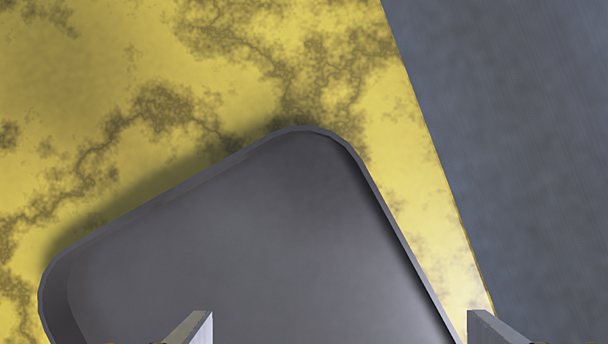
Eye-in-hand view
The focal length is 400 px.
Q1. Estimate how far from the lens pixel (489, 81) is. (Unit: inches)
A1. 19.8 in

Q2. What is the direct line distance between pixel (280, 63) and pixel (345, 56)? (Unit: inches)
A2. 1.8 in

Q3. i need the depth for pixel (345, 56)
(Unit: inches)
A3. 11.3 in

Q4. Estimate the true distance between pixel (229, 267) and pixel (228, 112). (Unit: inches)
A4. 4.4 in

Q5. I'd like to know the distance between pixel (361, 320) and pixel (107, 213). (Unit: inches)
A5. 7.9 in

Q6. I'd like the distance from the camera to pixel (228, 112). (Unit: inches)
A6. 11.6 in

